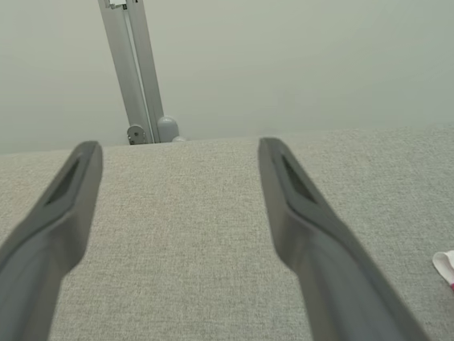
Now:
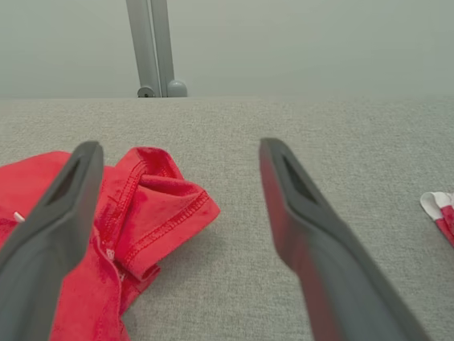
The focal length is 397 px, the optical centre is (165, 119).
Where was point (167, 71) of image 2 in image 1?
[156, 108]
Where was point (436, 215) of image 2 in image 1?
[452, 278]
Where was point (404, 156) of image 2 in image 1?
[410, 204]
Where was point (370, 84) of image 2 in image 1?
[365, 107]
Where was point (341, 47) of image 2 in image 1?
[332, 72]
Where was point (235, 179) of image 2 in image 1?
[228, 245]
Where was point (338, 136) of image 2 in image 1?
[337, 184]
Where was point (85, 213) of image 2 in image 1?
on the gripper
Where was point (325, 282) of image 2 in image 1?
on the gripper
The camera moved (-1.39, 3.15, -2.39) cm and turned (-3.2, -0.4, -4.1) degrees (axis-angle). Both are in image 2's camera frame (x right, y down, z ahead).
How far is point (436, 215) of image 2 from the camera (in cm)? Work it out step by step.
In image 1: (452, 278)
Lens distortion: too large to triangulate
Estimated depth ≈ 26.8 cm
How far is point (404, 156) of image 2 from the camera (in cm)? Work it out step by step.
In image 1: (410, 204)
Lens distortion: small
Without the rotation = (410, 204) rotated by (3.2, 0.4, 4.1) degrees = (405, 199)
Shift in y = 199 - 156 = 43 px
Pixels from centre = 199 - 119 = 80 px
Depth = (focal length × move down - pixels from centre × move ahead) / shift = (397 × 3.15 - 80 × (-2.39)) / 43 = (1250.55 - (-191.2)) / 43 = 1441.75 / 43 = 33.5 cm
